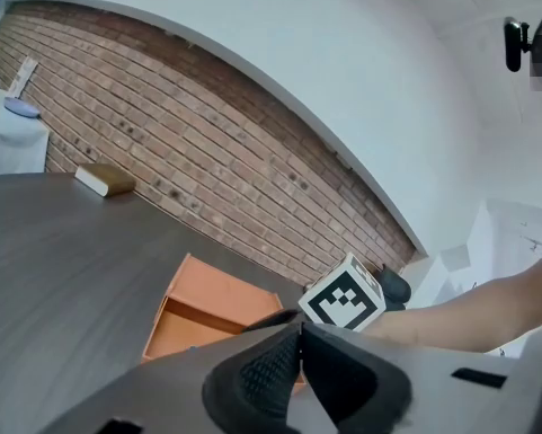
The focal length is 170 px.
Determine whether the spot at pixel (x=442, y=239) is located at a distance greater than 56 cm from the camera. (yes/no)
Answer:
yes
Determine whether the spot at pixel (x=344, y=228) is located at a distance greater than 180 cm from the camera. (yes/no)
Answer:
no
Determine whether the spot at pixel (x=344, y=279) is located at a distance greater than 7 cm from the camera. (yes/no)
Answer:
yes
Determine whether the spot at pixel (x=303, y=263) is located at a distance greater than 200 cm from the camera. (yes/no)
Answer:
no
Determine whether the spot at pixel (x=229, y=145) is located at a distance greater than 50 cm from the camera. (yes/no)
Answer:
yes
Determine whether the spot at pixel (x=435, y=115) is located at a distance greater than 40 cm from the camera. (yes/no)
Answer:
yes
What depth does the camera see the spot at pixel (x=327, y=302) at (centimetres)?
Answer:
roughly 14.1 cm
